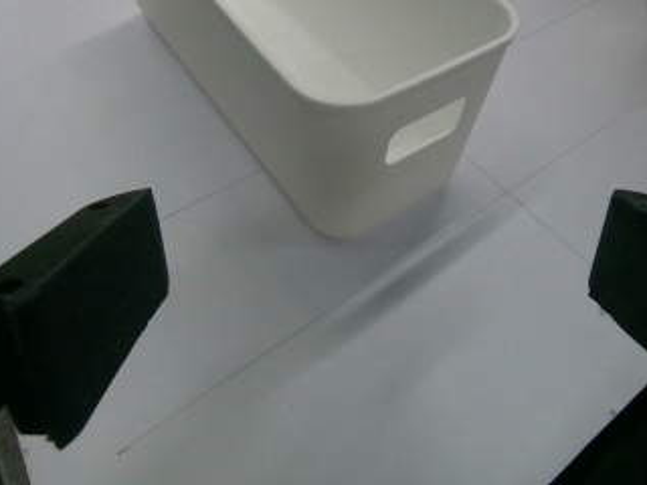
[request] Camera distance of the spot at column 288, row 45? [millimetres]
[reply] around 305 millimetres
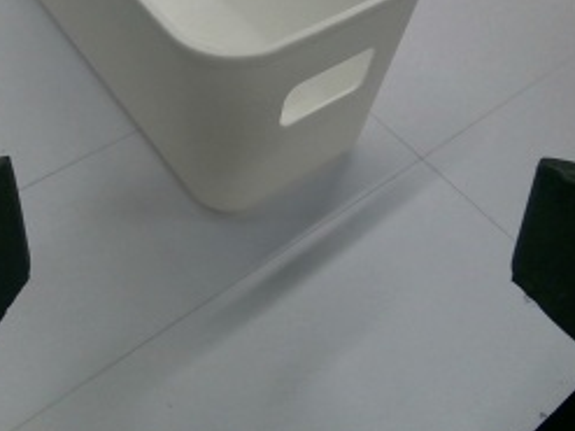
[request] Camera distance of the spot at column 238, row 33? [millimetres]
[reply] around 278 millimetres
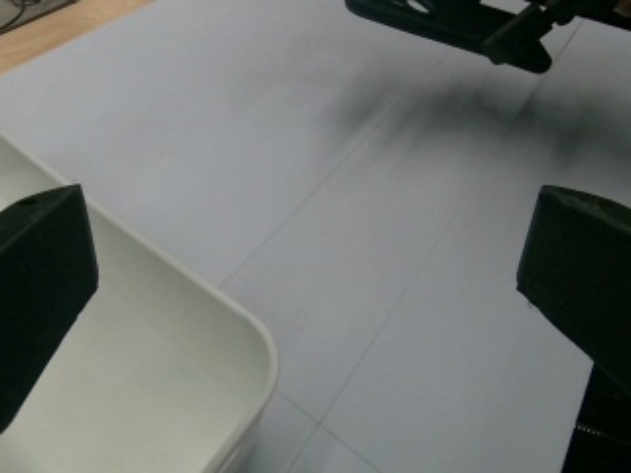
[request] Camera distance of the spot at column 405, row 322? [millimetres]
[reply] around 263 millimetres
